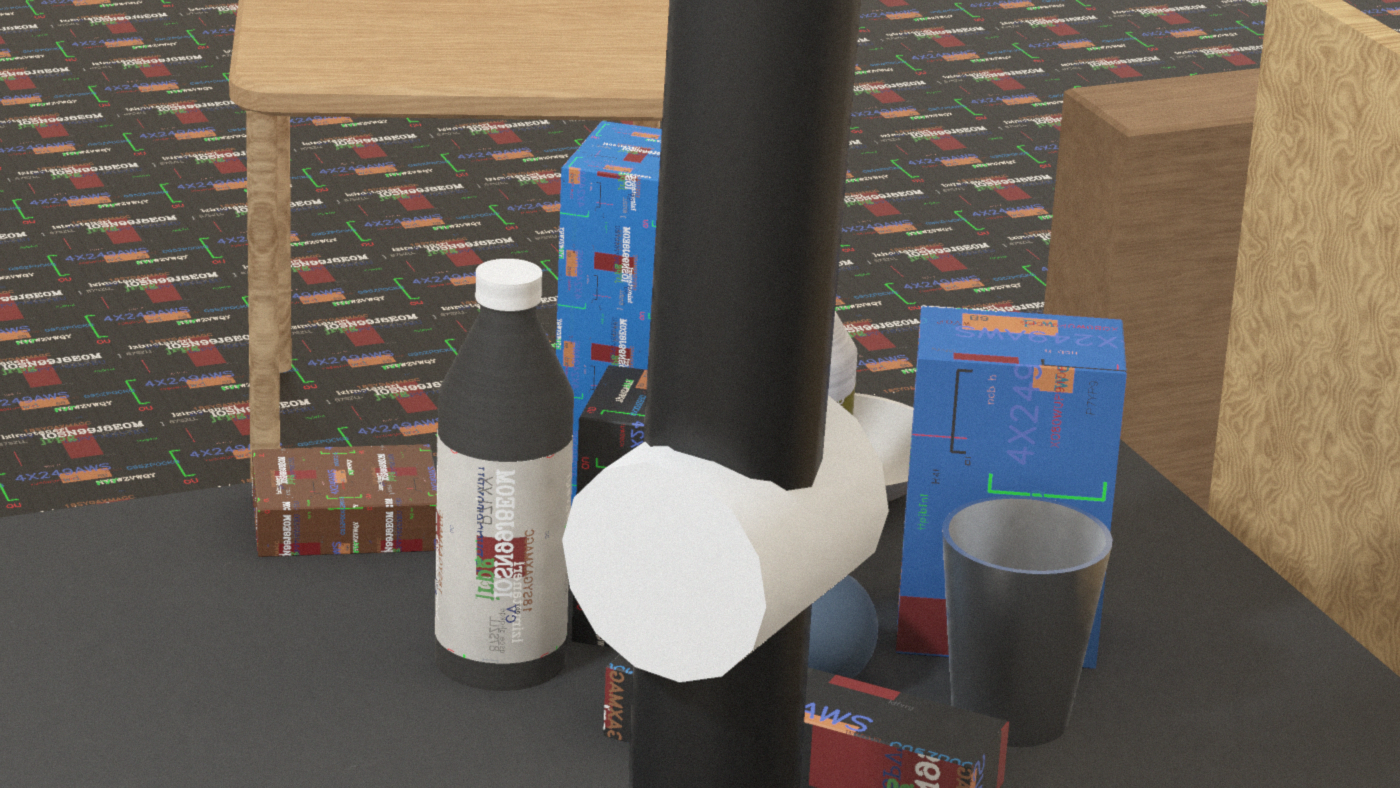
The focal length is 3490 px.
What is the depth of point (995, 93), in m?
4.562
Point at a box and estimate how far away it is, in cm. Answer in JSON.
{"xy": [344, 500], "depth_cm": 176.3}
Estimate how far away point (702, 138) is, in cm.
129.8
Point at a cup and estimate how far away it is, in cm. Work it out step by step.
Position in the image: (1021, 609)
Opposite edges: (1027, 496), (1027, 746)
Size in the image = 746 - 496 = 250 px
Real size ~ 11.7 cm
Depth = focal length * real size / size in the image = 3490 * 11.7 / 250 = 163.3 cm
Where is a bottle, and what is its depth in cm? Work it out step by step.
Position in the image: (503, 493)
Opposite edges: (500, 690), (508, 259)
Size in the image = sqrt((508 - 500)**2 + (690 - 259)**2) = 431 px
Real size ~ 20.8 cm
Depth = focal length * real size / size in the image = 3490 * 20.8 / 431 = 168.4 cm
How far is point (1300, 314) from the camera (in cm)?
199.2
